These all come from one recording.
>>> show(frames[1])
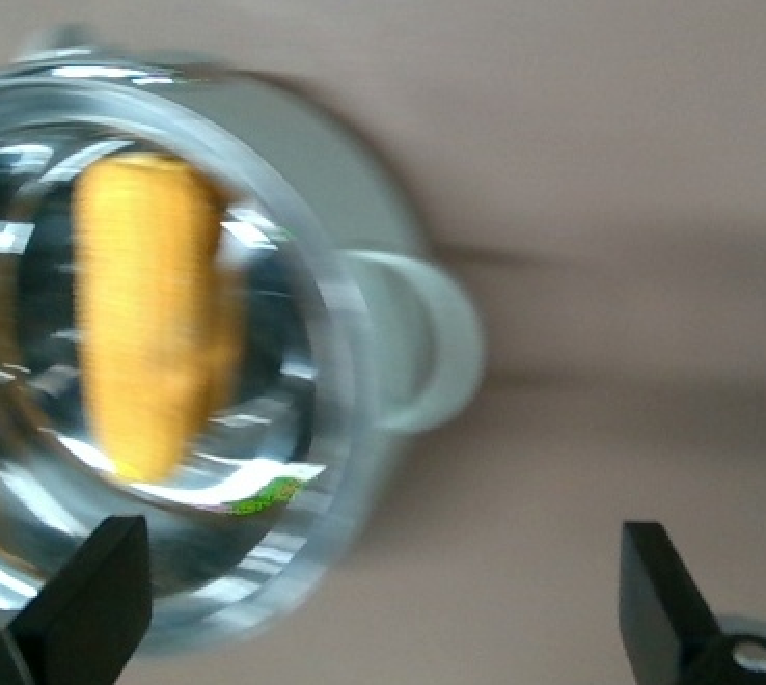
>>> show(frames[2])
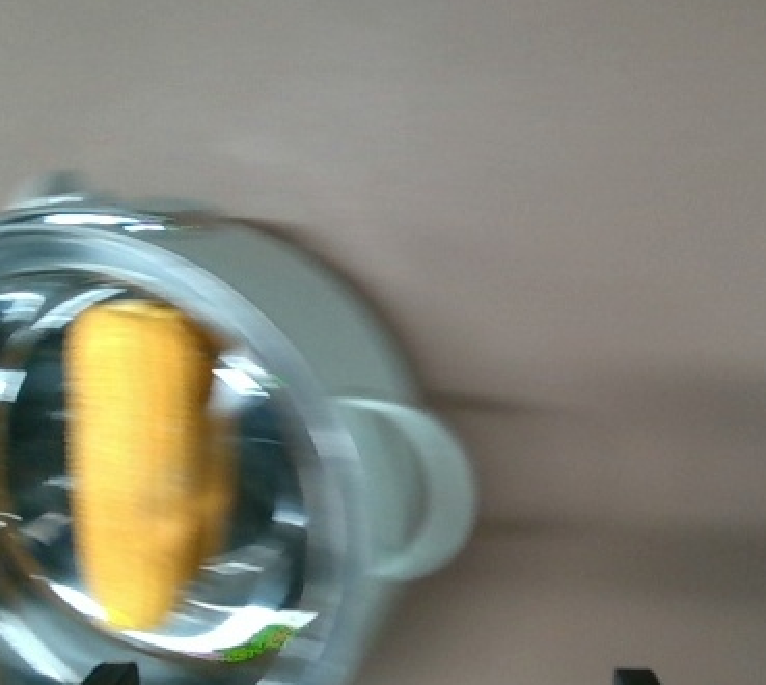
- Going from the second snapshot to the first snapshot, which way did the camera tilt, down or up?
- Down
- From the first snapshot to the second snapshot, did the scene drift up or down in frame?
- Down
